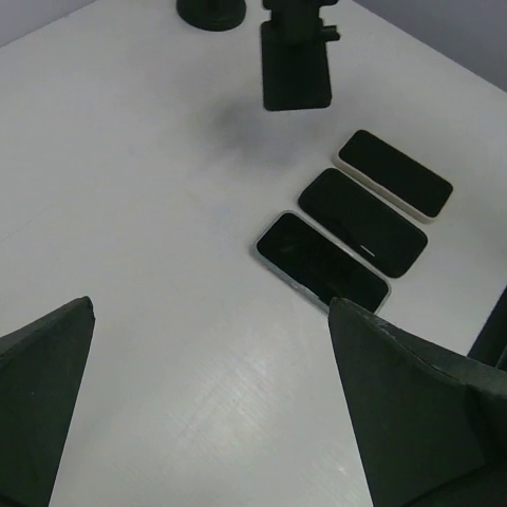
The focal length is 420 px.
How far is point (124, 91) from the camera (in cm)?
55.4
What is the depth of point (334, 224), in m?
0.48
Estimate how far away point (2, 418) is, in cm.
8.6
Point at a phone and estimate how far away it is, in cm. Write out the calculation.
Position in the image: (377, 232)
Opposite edges: (312, 183), (414, 261)
Apparent size = √((414 − 312)² + (261 − 183)²) = 128 px
Physical size ≈ 14.9 cm
Distance = focal length × physical size ÷ apparent size = 420 × 14.9 ÷ 128 = 48.9 cm
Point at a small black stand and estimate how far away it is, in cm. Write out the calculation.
Position in the image: (206, 15)
Opposite edges: (180, 15), (244, 15)
Apparent size = 244 − 180 = 64 px
Physical size ≈ 10.0 cm
Distance = focal length × physical size ÷ apparent size = 420 × 10.0 ÷ 64 = 65.6 cm
